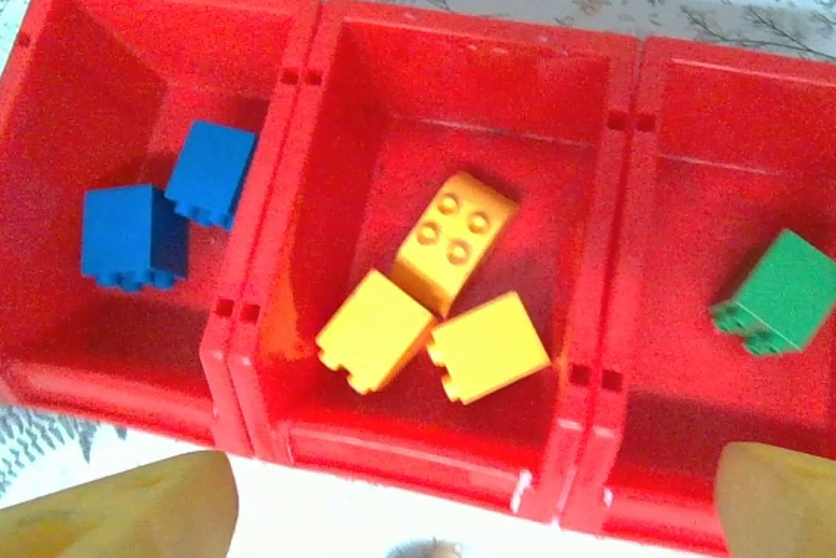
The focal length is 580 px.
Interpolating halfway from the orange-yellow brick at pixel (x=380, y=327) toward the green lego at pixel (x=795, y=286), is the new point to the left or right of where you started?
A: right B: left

A

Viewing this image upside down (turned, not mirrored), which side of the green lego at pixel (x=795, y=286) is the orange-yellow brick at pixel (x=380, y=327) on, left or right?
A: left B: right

B

